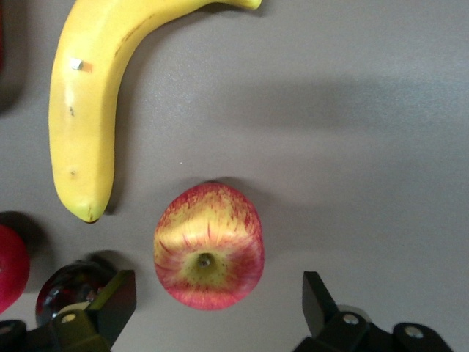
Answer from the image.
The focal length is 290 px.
Answer true or false: the apple located at (x=207, y=242) is to the right of the banana located at (x=103, y=31).
true
If this photo were rotated 180 degrees, would the banana located at (x=103, y=31) end up right of centre?
yes
